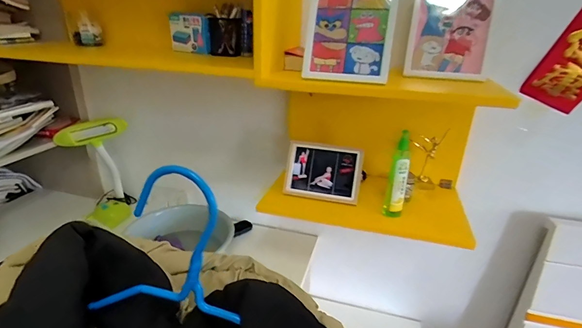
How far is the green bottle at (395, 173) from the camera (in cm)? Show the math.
Opposite edges: (408, 131), (391, 217)
True size ~ 19.6 cm
Size in the image = sqrt((408 - 391)**2 + (217 - 131)**2) = 88 px
Focal length ~ 340 px
Distance from the camera = focal length * true size / size in the image = 340 * 19.6 / 88 = 75.7 cm
